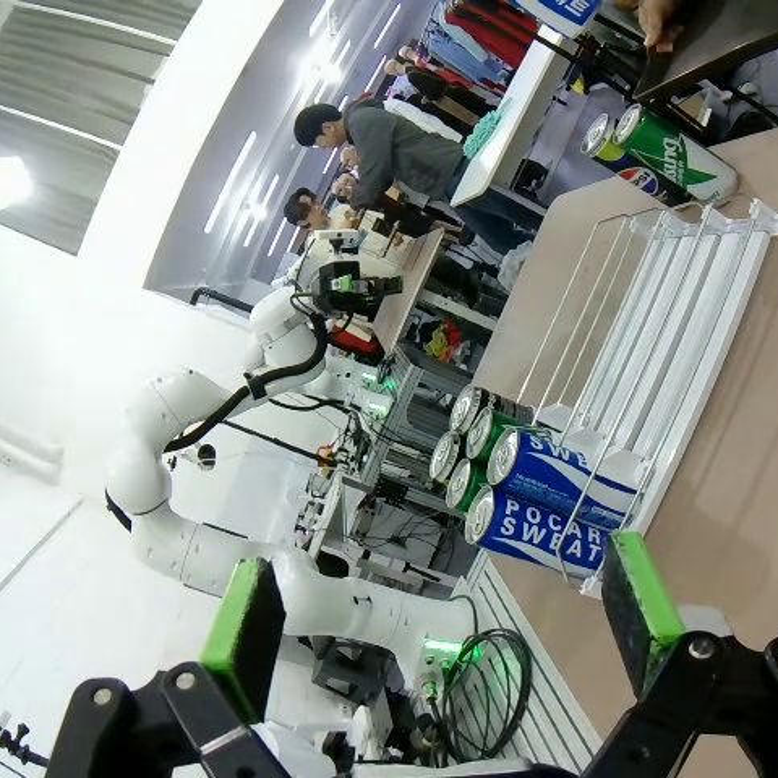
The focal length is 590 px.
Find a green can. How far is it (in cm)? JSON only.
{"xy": [467, 482], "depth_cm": 55.2}
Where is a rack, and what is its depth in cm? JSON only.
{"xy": [632, 417], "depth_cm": 57.7}
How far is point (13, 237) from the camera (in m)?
3.39
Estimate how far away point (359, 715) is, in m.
1.23
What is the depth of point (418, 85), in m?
4.40
